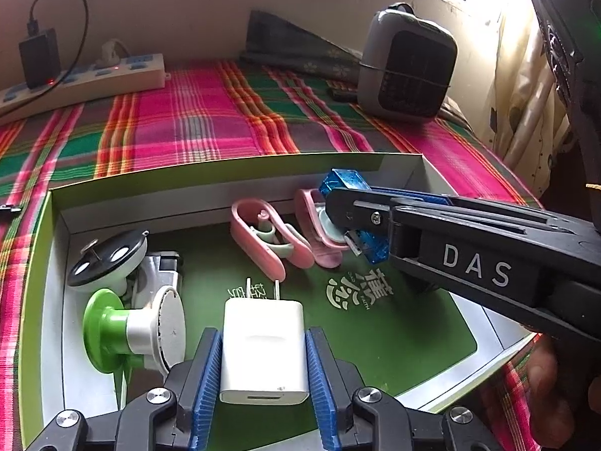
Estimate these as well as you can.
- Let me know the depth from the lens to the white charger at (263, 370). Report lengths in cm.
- 10.5 centimeters
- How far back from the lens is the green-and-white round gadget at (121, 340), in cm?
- 10.0 centimeters
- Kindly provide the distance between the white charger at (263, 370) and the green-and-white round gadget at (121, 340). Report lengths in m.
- 0.052 meters
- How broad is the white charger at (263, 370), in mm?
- 31 millimeters
